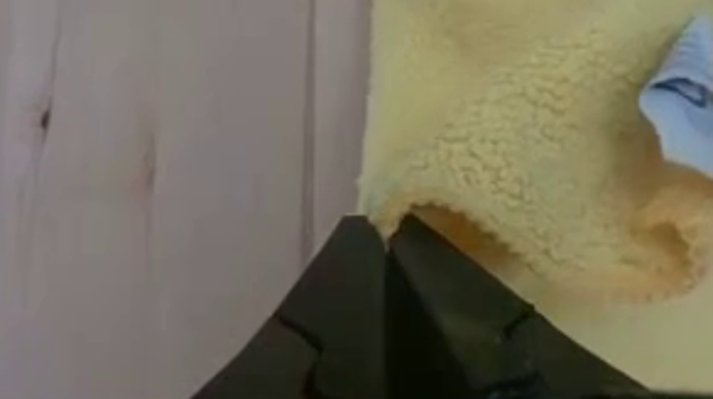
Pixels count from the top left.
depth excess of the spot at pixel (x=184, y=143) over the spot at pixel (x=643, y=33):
6 cm
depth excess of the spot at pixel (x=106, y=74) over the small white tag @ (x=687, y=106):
7 cm
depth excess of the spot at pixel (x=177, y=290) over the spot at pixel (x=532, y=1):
5 cm
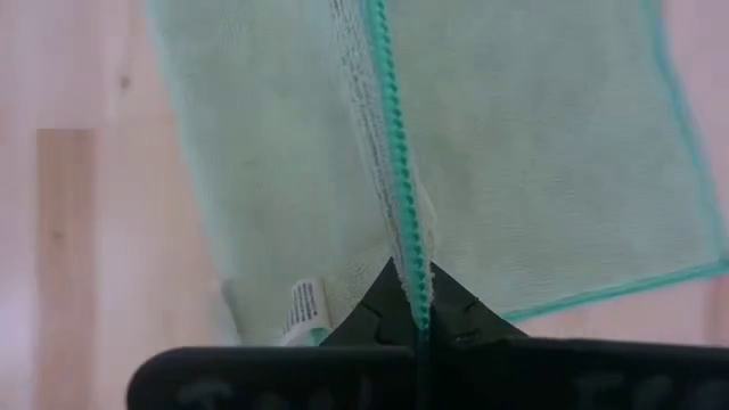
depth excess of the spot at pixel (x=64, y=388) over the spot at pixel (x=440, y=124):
4 cm
